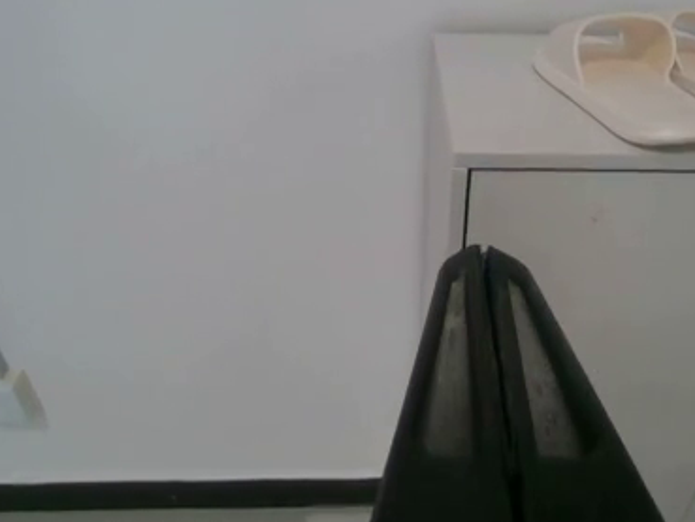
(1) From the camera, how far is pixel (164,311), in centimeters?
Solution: about 72.8 centimeters
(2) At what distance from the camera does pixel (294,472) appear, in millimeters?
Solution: about 880 millimeters
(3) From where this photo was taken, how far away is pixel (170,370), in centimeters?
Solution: about 77.8 centimeters
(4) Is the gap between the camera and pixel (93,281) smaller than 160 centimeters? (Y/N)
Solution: Y
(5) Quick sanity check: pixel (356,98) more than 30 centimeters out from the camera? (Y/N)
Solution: Y
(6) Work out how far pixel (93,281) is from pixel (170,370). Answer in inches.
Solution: about 5.7 inches
